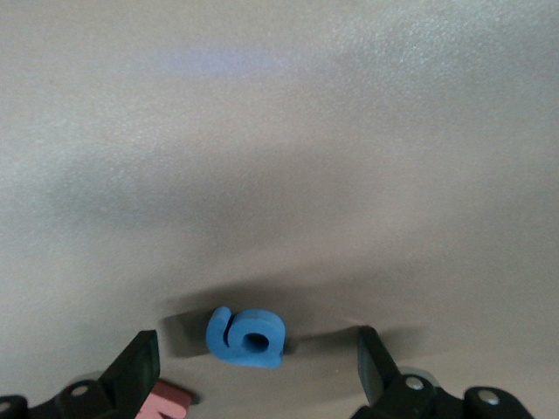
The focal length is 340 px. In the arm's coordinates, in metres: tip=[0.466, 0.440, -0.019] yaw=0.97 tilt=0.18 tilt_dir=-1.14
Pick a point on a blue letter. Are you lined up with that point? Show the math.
Blue letter: at (245, 337)
Going straight down, the gripper lands at: (259, 333)
Error right in the image ≈ -0.003 m
Error up in the image ≈ 0.010 m
Image right, in the arm's axes = (cos(yaw), sin(yaw)) = (cos(0.97), sin(0.97)) = (0.565, 0.825)
Image up, in the arm's axes = (-sin(yaw), cos(yaw)) = (-0.825, 0.565)
Move = error right * image right + error up * image up = -0.003 * (0.565, 0.825) + 0.010 * (-0.825, 0.565) = (-0.010, 0.003) m
New position = tip + move = (0.466, 0.440) + (-0.010, 0.003) = (0.456, 0.443) m
Length of the move = sqrt((-0.010)^2 + 0.003^2) = 0.010 m
Lined up (within 0.02 m)? 0.010 < 0.02, so yes
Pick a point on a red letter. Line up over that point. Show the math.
Red letter: at (166, 401)
Going straight down, the gripper lands at: (259, 333)
Error right in the image ≈ -0.040 m
Error up in the image ≈ -0.023 m
Image right, in the arm's axes = (cos(yaw), sin(yaw)) = (cos(0.97), sin(0.97)) = (0.565, 0.825)
Image up, in the arm's axes = (-sin(yaw), cos(yaw)) = (-0.825, 0.565)
Move = error right * image right + error up * image up = -0.040 * (0.565, 0.825) + (-0.023) * (-0.825, 0.565) = (-0.004, -0.046) m
New position = tip + move = (0.466, 0.440) + (-0.004, -0.046) = (0.462, 0.394) m
Length of the move = sqrt((-0.004)^2 + (-0.046)^2) = 0.046 m
Lined up before the move (within 0.02 m)? 0.046 >= 0.02, so no
